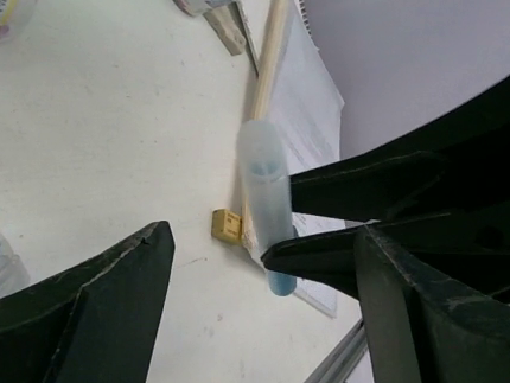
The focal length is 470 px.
1. Forward gap along the gripper's axis between gripper tips and the slim wooden stick @ (267, 48)?
[A] 627 millimeters
[B] 186 millimeters
[C] 341 millimeters
C
